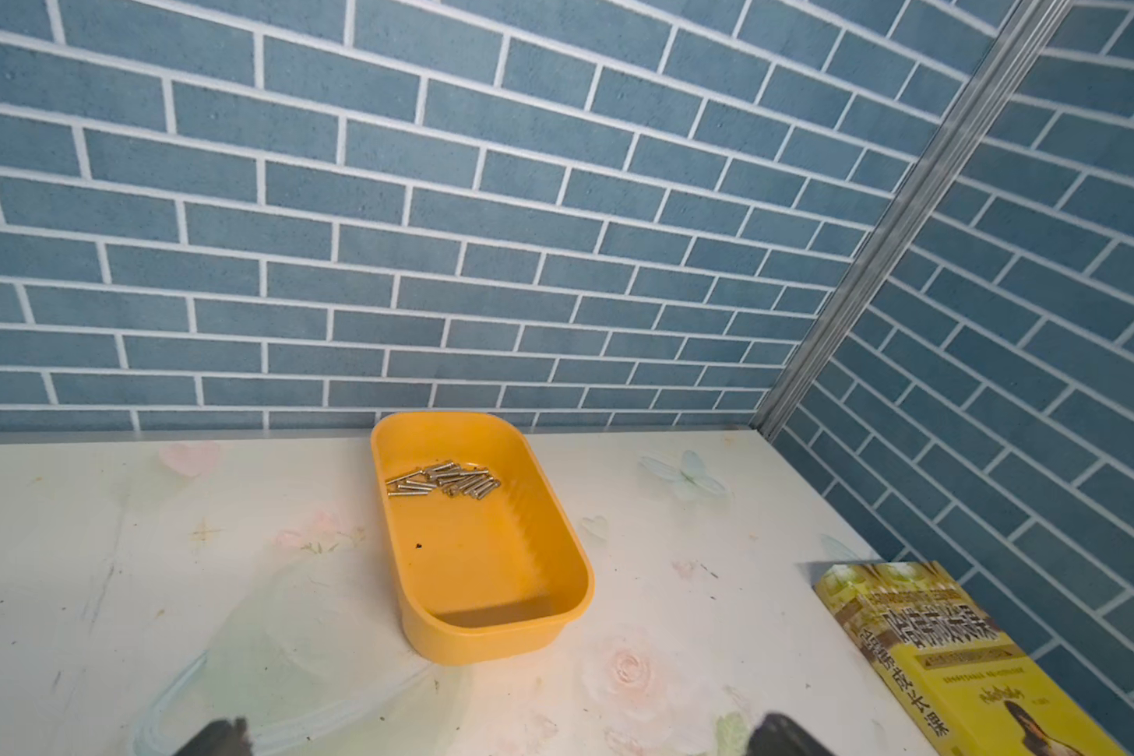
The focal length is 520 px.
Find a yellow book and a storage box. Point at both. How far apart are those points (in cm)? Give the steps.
Yellow book: pixel (978, 697), depth ≈ 49.0 cm
Storage box: pixel (494, 574), depth ≈ 49.7 cm
Offset in the image plane ≈ 46.7 cm
Depth offset = 49.7 - 49.0 = 0.7 cm
Total distance = sqrt(offset in the image plane^2 + depth offset^2) = sqrt(46.7^2 + 0.7^2) = 46.7 cm
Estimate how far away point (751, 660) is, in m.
0.501
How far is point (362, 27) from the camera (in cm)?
38.7
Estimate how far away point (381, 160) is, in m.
0.448
